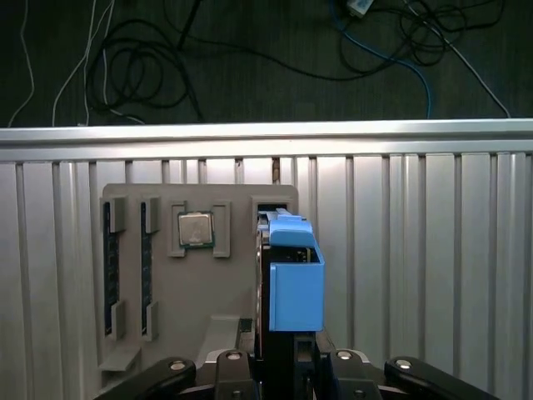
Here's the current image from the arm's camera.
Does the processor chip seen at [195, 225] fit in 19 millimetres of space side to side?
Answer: no
